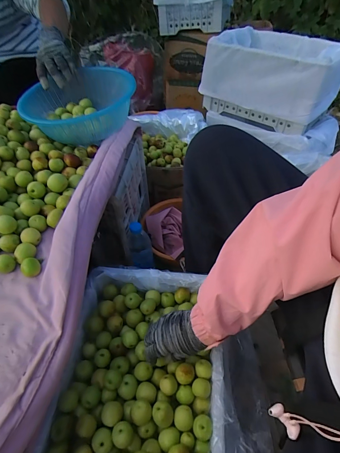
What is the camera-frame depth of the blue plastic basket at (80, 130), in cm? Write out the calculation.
Edges: (16, 106), (129, 106)
Real span across the view: about 28.3 cm
Apparent span = 129 - 16 = 113 px
Focal length: about 260 px
Depth = focal length * real span / apparent span = 260 * 28.3 / 113 = 65.1 cm
